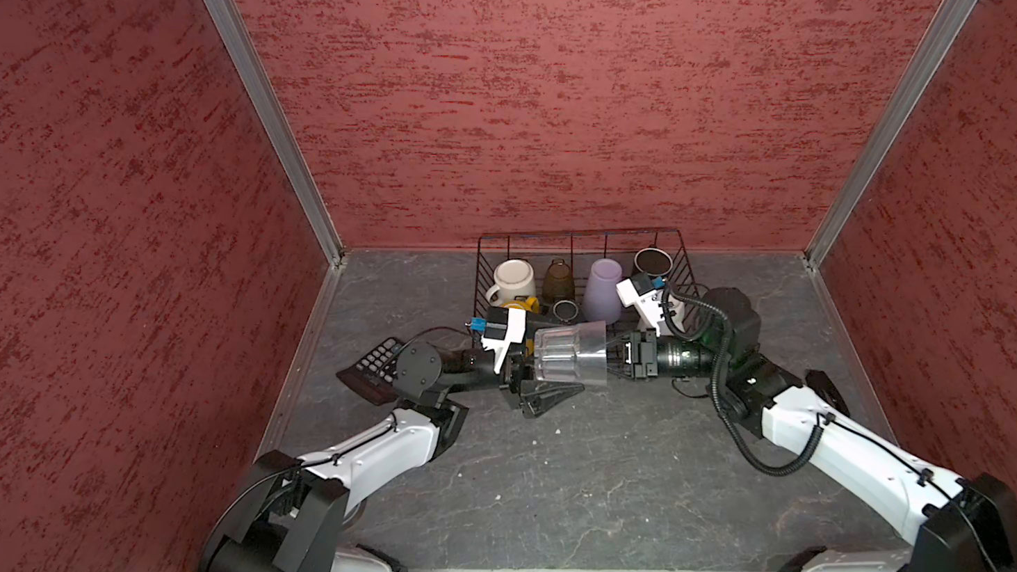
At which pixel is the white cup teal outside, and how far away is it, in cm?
(566, 309), 95.6 cm
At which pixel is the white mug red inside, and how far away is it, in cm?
(513, 279), 104.6 cm
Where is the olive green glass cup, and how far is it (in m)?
(558, 280), 1.054 m
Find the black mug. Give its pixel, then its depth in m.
(657, 261), 1.064 m
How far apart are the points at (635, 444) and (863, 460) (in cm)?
47.5
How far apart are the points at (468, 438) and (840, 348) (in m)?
0.815
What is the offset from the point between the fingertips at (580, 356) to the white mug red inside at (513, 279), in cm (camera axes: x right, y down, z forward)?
-11.9, -11.7, 39.0
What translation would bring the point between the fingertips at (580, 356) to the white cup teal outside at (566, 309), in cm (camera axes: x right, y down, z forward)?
-1.2, -5.6, 29.9
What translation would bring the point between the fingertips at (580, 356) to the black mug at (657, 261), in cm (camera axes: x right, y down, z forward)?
18.3, -15.6, 40.8
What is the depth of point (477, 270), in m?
1.055
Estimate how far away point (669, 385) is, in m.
0.677
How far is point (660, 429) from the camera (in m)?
0.952
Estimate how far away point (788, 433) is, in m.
0.563
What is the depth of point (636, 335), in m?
0.665
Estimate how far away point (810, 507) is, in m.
0.861
